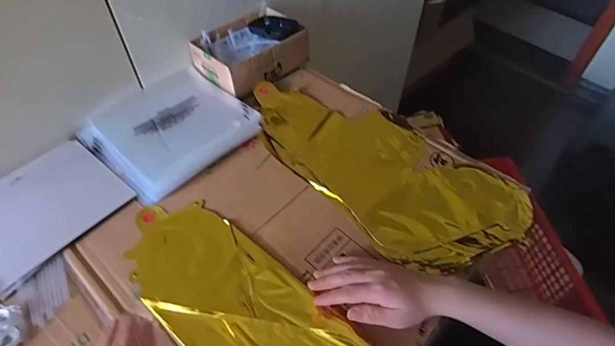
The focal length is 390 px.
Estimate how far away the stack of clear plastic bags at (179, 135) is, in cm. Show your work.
Opposite edges: (77, 136), (259, 113)
Physical span ≈ 29.7 cm
Span in pixels = √((259 − 77)² + (136 − 113)²) = 183 px
Distance = focal length × physical span / span in pixels = 390 × 29.7 / 183 = 63.3 cm
